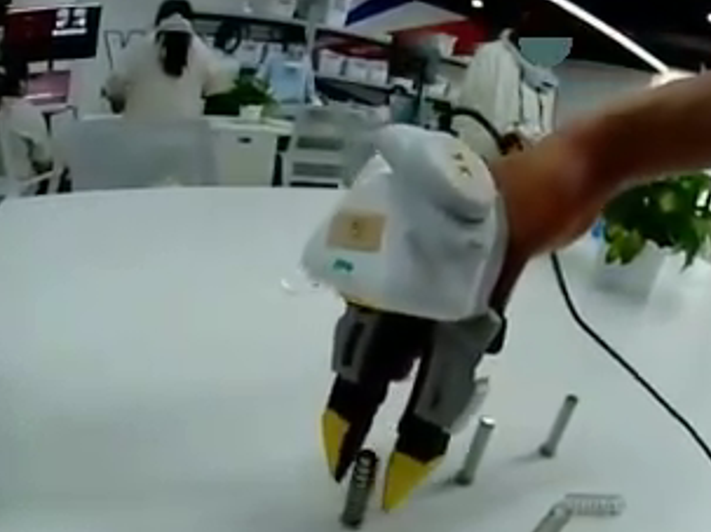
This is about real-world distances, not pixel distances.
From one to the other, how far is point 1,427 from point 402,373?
309 millimetres

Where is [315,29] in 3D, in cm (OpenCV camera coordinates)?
(-46.7, -283.8, 540.9)

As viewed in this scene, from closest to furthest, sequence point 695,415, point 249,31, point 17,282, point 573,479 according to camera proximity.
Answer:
point 573,479 → point 695,415 → point 17,282 → point 249,31

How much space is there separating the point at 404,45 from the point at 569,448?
4366 mm

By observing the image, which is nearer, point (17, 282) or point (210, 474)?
point (210, 474)

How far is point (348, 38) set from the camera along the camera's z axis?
554.3 cm

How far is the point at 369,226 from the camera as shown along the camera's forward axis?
0.193 metres

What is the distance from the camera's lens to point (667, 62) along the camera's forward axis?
5.007 m

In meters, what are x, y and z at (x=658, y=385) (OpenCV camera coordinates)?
(0.397, 0.140, 0.549)

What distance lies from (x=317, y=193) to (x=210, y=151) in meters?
0.422

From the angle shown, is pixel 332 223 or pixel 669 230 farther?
pixel 669 230

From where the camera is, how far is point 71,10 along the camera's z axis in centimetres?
254.2

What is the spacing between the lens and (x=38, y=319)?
45.8cm

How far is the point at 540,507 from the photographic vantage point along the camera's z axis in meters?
0.319

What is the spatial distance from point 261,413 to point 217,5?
601.8 cm

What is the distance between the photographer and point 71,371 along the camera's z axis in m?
0.384

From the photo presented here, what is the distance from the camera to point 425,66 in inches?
165.42

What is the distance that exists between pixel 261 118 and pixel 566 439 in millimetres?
3605

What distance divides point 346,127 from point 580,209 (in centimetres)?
285.5

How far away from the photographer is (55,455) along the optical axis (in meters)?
0.287

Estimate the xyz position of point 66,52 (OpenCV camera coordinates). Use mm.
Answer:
(-1835, -1483, 2630)

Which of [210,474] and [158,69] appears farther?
[158,69]

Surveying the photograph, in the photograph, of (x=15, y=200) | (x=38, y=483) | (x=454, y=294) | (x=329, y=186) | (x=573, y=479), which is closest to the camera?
(x=454, y=294)
